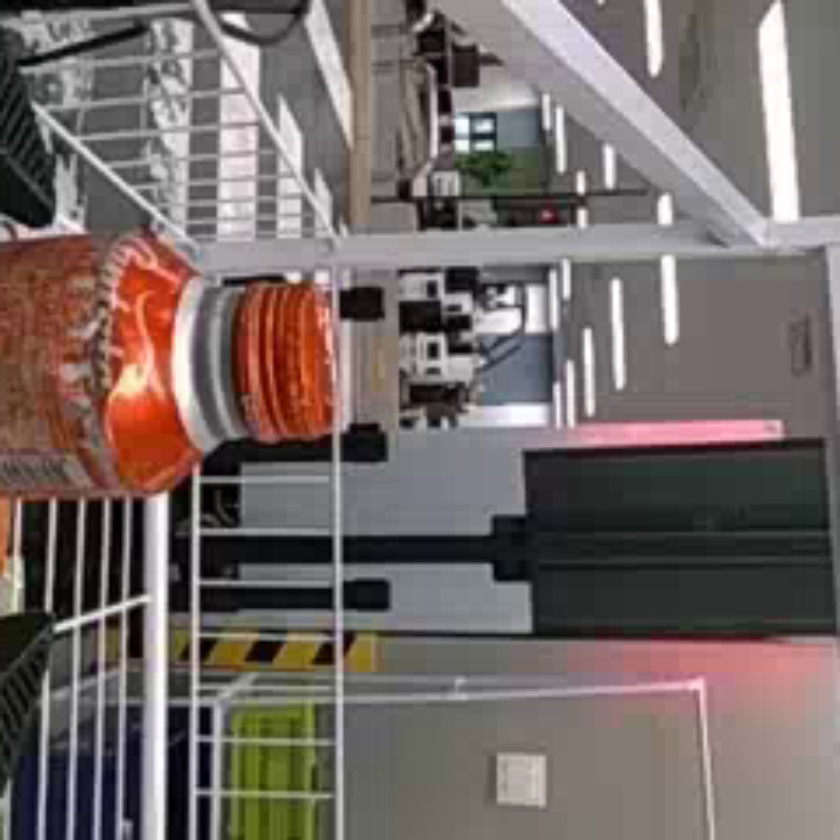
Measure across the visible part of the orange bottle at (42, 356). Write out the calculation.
True size ~ 5.9 cm
Endpoints: (42, 239), (42, 495)
Apparent size = 495 - 239 = 256 px
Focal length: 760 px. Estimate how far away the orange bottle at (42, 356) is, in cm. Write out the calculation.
Depth = focal length * true size / apparent size = 760 * 5.9 / 256 = 17.5 cm
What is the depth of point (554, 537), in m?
1.256
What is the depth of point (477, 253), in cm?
39.6
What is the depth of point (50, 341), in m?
0.160
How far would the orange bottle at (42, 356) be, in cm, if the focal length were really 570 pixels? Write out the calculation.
Depth = focal length * true size / apparent size = 570 * 5.9 / 256 = 13.1 cm
